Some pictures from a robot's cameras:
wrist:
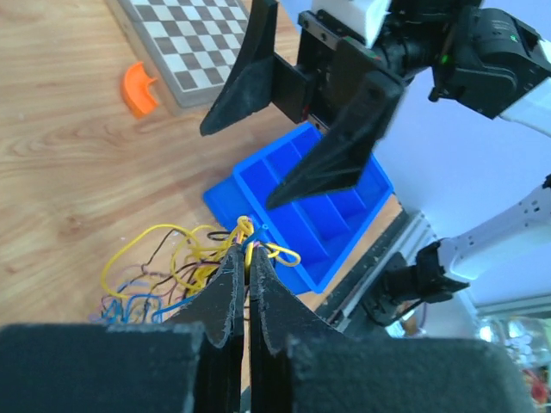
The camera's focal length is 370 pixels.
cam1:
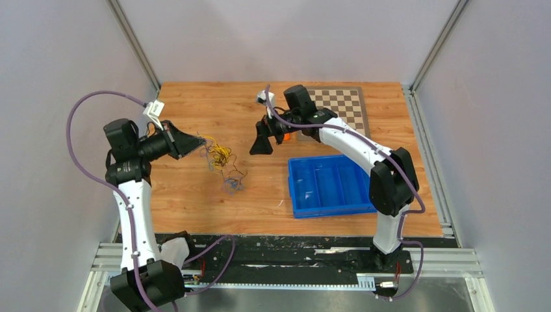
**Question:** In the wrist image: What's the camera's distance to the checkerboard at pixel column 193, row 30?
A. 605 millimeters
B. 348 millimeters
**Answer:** A. 605 millimeters

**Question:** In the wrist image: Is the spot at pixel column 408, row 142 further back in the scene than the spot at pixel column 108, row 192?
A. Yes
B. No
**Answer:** A. Yes

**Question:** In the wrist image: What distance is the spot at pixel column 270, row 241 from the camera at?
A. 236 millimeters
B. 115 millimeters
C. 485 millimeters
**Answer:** C. 485 millimeters

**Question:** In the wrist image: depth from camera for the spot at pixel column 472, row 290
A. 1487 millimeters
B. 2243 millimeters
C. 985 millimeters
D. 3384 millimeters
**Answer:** C. 985 millimeters

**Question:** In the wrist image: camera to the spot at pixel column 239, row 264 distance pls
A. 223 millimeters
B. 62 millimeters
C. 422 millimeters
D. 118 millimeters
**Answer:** D. 118 millimeters

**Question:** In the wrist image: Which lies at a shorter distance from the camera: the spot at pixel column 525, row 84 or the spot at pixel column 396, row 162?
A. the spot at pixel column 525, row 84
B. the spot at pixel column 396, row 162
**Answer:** A. the spot at pixel column 525, row 84

